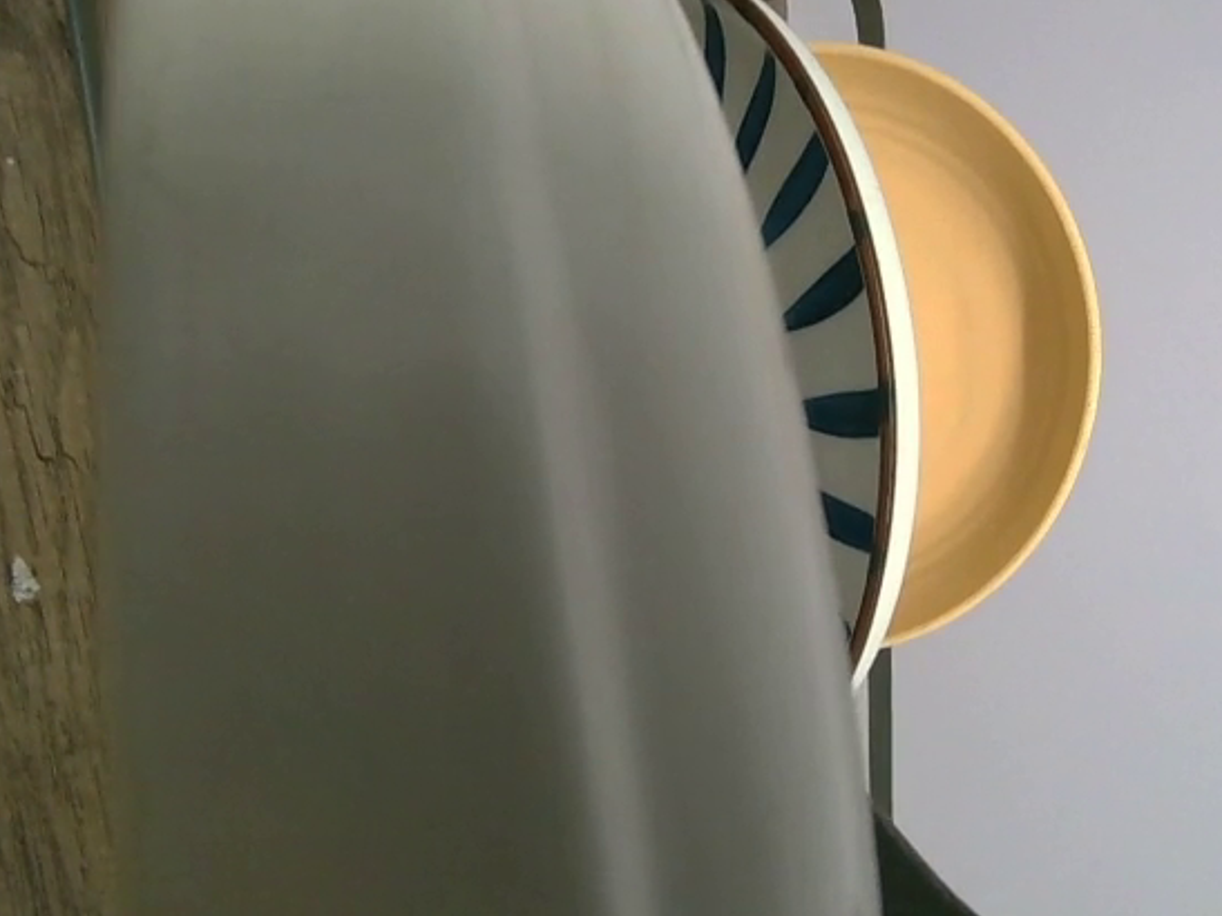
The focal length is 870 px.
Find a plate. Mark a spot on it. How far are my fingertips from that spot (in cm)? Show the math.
Where the fingertips would meet: pixel (669, 774), depth ≈ 9.5 cm
Plate: pixel (995, 253), depth ≈ 25.6 cm
Forward = object depth - fingertip depth = 25.6 - 9.5 = 16.1 cm
Right of the fingertips ≈ 9.9 cm
Down from the fingertips ≈ -9.5 cm
Total distance = sqrt(forward^2 + right^2 + down^2) = sqrt(16.1^2 + 9.9^2 + (-9.5)^2) = 21.2 cm
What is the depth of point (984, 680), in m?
0.517
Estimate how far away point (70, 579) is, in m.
0.207
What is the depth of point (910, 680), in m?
0.545
